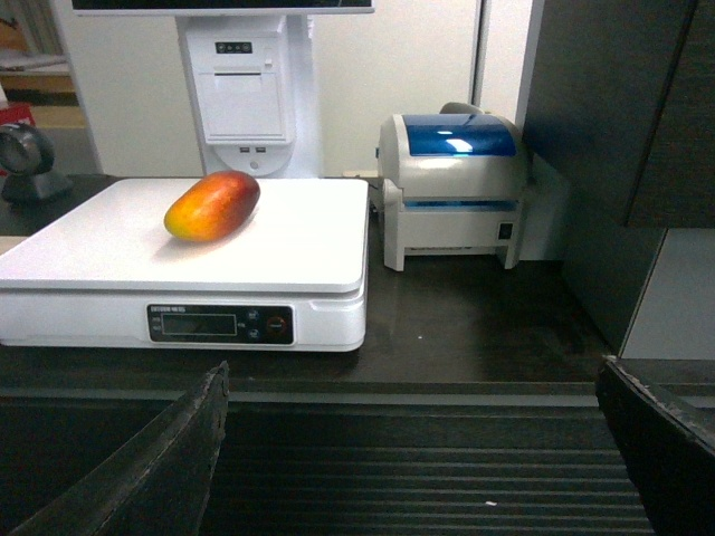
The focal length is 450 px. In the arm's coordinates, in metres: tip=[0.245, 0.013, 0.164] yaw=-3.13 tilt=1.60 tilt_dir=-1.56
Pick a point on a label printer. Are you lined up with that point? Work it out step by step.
Label printer: at (453, 190)
Going straight down, the gripper lands: below the picture
Offset right in the picture ≈ 0.085 m
Offset up in the picture ≈ 0.431 m
Picture right, in the arm's axes = (cos(yaw), sin(yaw)) = (cos(-3.13), sin(-3.13)) = (-1.000, -0.012)
Picture up, in the arm's axes = (-sin(yaw), cos(yaw)) = (0.012, -1.000)
Move = offset right × picture right + offset up × picture up = 0.085 × (-1.000, -0.012) + 0.431 × (0.012, -1.000) = (-0.080, -0.432) m
Goal = tip + move = (0.245, 0.013) + (-0.080, -0.432) = (0.165, -0.419) m
Length of the move = √((-0.080)² + (-0.432)²) = 0.439 m
Lined up (within 0.02 m)? 0.439 ≥ 0.02, so no
